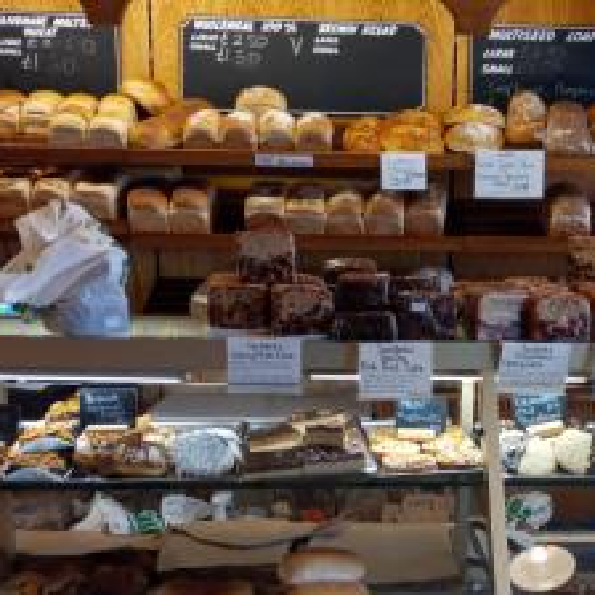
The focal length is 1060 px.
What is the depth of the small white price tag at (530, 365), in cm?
182.9
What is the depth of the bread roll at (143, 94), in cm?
385.0
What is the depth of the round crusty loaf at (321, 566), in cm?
202.9
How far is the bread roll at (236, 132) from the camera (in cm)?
366.6
